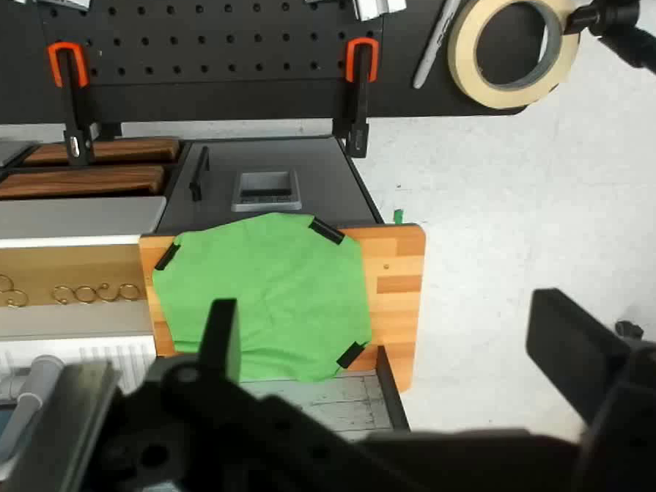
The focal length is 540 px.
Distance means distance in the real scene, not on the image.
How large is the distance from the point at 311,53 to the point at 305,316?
39.8 cm

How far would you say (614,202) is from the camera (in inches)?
53.80

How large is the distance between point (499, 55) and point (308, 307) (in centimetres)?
41.3

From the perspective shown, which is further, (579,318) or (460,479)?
(579,318)

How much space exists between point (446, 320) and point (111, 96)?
3.843 feet

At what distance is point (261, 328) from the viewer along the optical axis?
77.3 cm

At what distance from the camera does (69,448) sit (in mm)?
88

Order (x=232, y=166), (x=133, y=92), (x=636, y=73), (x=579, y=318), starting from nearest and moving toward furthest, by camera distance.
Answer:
(x=579, y=318) → (x=133, y=92) → (x=232, y=166) → (x=636, y=73)

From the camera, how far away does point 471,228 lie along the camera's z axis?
1365 millimetres

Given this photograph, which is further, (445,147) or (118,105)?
(445,147)

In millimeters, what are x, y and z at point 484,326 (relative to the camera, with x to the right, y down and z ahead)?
(431, 223, 1504)

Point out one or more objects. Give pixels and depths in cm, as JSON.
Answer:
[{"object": "slim grey marker pen", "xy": [438, 37], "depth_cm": 49.0}]

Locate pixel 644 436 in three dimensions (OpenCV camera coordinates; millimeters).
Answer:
(50, 31, 88)

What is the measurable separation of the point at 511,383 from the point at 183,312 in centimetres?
116.4

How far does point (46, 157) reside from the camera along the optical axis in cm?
101.5

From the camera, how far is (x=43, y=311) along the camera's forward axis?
2.694 feet

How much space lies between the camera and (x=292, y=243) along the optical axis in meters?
0.719

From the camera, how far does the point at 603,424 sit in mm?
91
